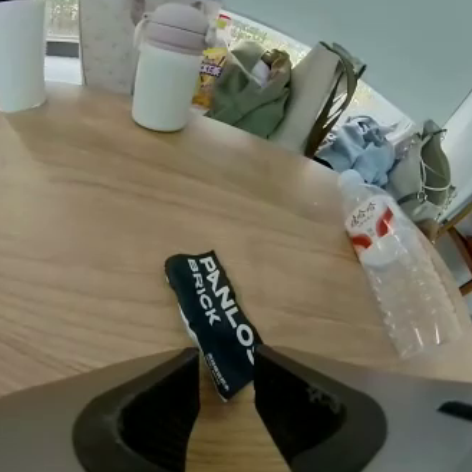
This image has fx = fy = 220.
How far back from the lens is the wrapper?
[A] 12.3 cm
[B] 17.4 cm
A
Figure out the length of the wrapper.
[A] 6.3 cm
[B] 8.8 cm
B
